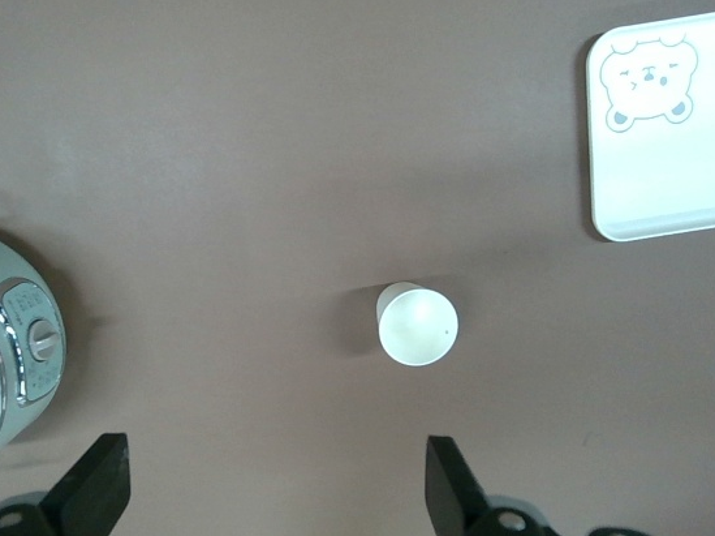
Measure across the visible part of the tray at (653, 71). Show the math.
Physical size ≈ 22.1 cm
Opposite edges: (654, 22), (654, 235)
Size in the image = 235 − 22 = 213 px
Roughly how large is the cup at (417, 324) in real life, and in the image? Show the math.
Physical size ≈ 8.0 cm
Opposite edges: (417, 286), (417, 365)
Size in the image = 365 − 286 = 79 px
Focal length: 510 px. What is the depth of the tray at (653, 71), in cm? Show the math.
Depth = focal length × physical size ÷ size in the image = 510 × 22.1 ÷ 213 = 52.9 cm
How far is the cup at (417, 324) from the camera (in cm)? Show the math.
Depth = focal length × physical size ÷ size in the image = 510 × 8.0 ÷ 79 = 51.6 cm
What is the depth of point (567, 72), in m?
0.526
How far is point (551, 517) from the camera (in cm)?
62.6
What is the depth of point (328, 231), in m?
0.554
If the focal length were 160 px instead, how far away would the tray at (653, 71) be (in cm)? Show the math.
Depth = focal length × physical size ÷ size in the image = 160 × 22.1 ÷ 213 = 16.6 cm
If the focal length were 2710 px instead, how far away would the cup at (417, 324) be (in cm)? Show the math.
Depth = focal length × physical size ÷ size in the image = 2710 × 8.0 ÷ 79 = 274.4 cm
